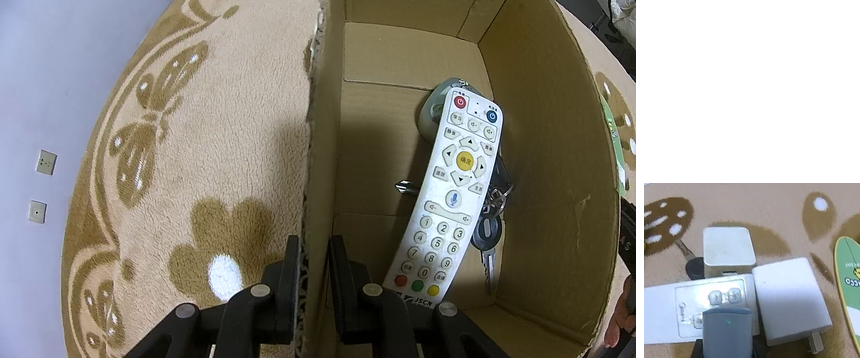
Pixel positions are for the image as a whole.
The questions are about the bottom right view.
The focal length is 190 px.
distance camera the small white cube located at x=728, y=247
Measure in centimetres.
17.1 cm
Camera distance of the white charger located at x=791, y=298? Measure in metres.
0.142 m
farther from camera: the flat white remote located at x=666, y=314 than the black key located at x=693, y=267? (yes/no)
no
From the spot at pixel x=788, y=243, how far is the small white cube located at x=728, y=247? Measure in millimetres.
66 mm
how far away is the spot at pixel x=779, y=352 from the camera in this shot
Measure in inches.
5.6 in
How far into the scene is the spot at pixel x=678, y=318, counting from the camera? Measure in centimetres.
13.6 cm
